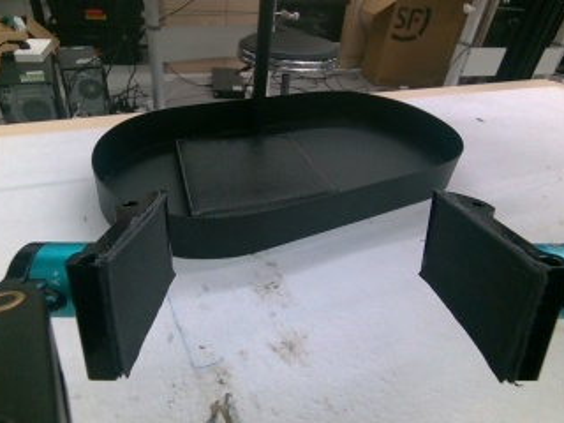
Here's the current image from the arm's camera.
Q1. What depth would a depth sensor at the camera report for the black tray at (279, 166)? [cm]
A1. 30.7

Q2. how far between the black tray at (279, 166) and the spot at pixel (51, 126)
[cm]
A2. 23.2

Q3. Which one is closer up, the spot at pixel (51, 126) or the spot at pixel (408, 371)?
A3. spot at pixel (408, 371)

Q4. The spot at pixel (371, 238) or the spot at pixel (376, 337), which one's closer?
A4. spot at pixel (376, 337)

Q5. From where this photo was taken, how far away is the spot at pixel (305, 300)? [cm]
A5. 20.4

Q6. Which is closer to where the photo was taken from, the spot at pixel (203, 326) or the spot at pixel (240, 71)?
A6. spot at pixel (203, 326)

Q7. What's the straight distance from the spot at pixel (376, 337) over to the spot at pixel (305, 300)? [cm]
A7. 3.9

